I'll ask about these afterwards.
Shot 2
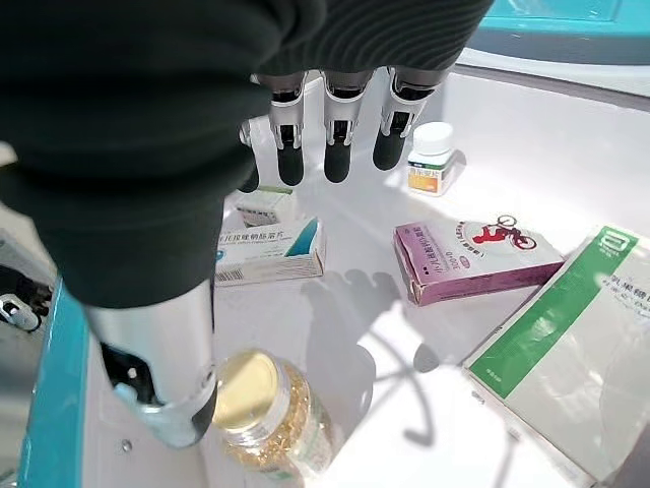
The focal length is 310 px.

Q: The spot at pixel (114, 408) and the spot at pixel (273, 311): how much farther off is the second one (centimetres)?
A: ~13.2 centimetres.
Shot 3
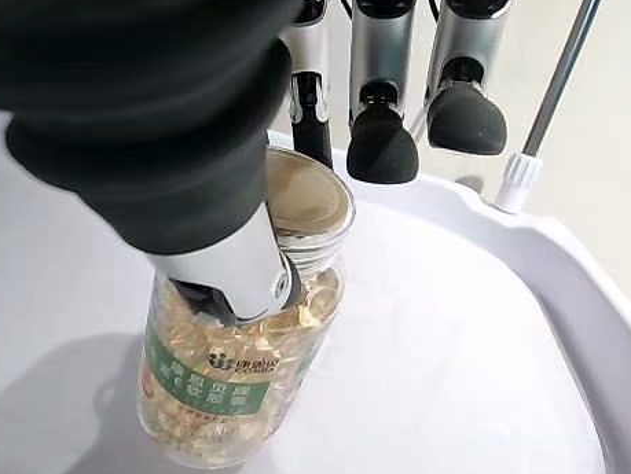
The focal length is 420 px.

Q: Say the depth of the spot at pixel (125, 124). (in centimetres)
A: ~4.4 centimetres.
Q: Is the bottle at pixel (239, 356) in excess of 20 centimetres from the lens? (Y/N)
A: N.
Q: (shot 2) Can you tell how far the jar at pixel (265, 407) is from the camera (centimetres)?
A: ~14.8 centimetres.
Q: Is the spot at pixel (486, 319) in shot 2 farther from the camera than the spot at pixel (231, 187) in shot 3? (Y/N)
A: Y.
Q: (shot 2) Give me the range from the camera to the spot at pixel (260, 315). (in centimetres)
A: ~28.7 centimetres.
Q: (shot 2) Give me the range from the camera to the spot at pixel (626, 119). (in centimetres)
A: ~21.6 centimetres.
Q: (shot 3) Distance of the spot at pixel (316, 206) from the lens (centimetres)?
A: ~10.4 centimetres.
